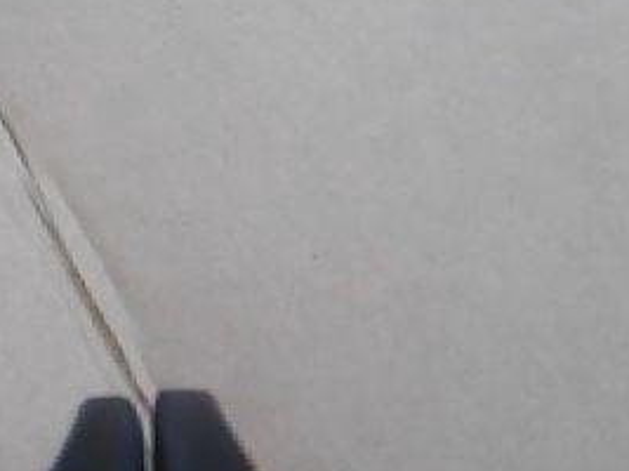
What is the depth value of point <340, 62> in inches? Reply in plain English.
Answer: 9.8 in from the camera.
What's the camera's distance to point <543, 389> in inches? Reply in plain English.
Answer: Estimated at 9.2 in.
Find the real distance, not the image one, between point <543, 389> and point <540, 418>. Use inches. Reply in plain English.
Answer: ~0.2 in
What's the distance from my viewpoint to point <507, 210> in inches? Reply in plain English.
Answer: It's roughly 9.5 in from the lens.
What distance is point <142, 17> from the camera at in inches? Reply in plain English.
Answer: 9.8 in or so.
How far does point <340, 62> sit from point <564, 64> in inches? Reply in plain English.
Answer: approx 1.8 in
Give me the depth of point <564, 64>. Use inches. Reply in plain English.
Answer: The camera is 9.8 in from point <564, 64>.
